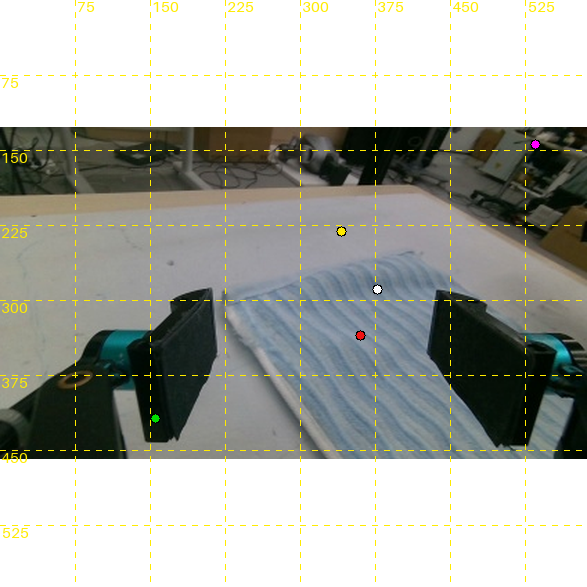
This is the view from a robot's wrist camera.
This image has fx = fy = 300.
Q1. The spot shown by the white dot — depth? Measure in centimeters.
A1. Its depth is about 29.2 centimetres.

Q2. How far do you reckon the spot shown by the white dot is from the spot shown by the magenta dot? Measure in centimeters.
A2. Roughly 433.1 centimetres in a straight line.

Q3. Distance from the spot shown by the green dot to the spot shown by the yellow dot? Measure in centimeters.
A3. Approximately 33.5 centimetres.

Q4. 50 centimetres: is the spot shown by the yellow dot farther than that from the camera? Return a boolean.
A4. False

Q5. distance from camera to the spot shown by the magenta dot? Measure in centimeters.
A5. Around 332.6 centimetres.

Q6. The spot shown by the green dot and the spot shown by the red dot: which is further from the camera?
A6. The spot shown by the red dot sits farther back.

